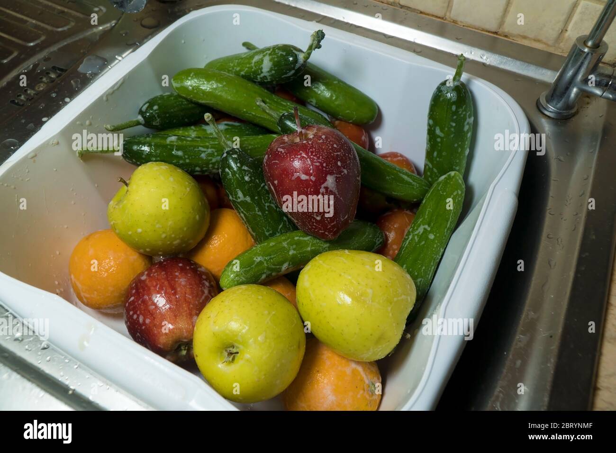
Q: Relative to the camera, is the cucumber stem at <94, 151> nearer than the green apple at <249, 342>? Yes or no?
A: no
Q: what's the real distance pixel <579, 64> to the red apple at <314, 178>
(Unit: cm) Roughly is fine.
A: approximately 23 centimeters
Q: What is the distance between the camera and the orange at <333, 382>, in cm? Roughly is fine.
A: approximately 34 centimeters
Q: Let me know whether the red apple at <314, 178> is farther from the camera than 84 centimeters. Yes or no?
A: no
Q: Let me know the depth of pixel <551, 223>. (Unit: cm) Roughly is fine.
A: approximately 39 centimeters
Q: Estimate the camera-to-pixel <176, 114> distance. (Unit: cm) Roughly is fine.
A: approximately 44 centimeters
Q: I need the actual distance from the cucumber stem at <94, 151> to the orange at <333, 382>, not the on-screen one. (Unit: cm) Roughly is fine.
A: approximately 25 centimeters
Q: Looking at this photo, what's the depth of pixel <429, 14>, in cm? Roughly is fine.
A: approximately 53 centimeters
